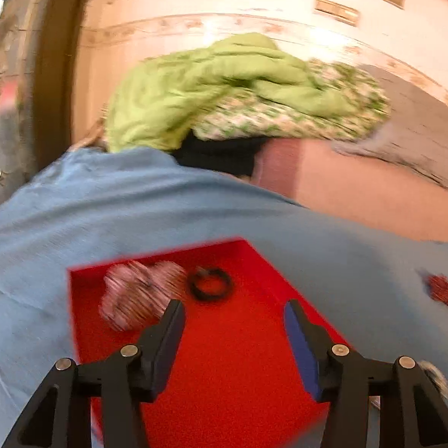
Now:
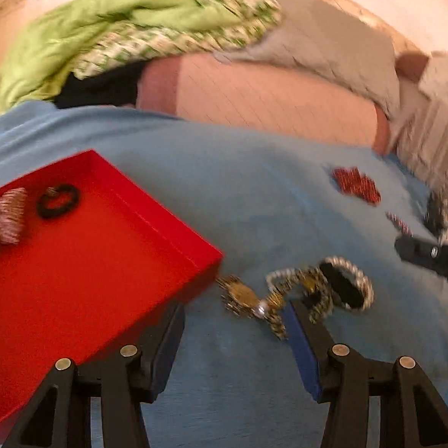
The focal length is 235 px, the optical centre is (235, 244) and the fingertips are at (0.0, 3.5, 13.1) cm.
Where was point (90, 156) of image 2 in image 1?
[241, 244]
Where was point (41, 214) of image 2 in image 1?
[195, 295]
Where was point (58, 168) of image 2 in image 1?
[210, 250]
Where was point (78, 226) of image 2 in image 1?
[231, 315]
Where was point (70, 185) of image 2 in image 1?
[222, 270]
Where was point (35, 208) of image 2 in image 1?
[186, 286]
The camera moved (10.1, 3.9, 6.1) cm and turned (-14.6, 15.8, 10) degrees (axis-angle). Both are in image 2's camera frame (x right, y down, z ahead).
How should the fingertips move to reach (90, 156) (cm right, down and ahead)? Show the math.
Same point in image 1: (241, 244)
Lens distortion: too large to triangulate
Depth ≈ 24.9 cm
Right of the camera ≈ -19.0 cm
Down from the camera ≈ -11.5 cm
From the fingertips = (right, down, depth) − fingertips = (-19.0, -11.5, 24.9) − (0.0, 3.5, 13.1) = (-19.0, -15.0, 11.8) cm
Is that point where the fingertips would close? no
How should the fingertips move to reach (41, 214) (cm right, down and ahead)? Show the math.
Same point in image 1: (195, 295)
Lens distortion: too large to triangulate
Depth ≈ 18.8 cm
Right of the camera ≈ -21.0 cm
Down from the camera ≈ -3.3 cm
From the fingertips = (right, down, depth) − fingertips = (-21.0, -3.3, 18.8) − (0.0, 3.5, 13.1) = (-21.0, -6.8, 5.7) cm
Is that point where the fingertips would close? no
